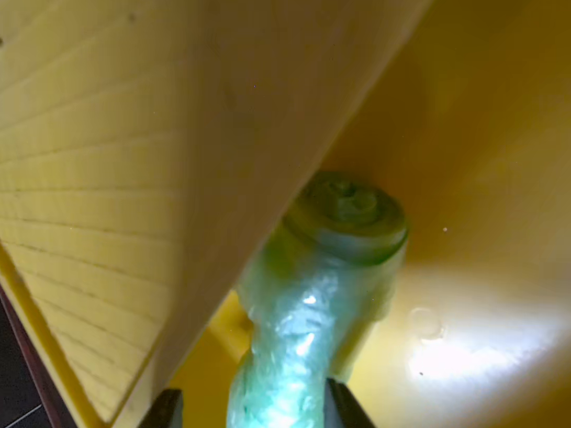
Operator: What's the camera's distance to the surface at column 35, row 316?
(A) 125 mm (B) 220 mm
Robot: A
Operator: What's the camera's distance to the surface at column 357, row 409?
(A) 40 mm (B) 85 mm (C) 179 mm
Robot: B
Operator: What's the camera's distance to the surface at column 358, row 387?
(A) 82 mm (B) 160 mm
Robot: B
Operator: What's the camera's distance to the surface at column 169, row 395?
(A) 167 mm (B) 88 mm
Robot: B
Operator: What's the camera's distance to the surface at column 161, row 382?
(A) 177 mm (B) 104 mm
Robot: B
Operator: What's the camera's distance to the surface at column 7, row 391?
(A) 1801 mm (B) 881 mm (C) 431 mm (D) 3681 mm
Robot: C
